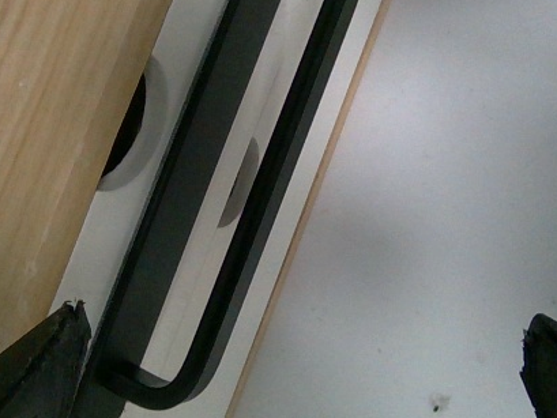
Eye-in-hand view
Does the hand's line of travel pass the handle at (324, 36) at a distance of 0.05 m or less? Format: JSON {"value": true}
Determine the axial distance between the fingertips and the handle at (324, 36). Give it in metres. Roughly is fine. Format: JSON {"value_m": 0.10}
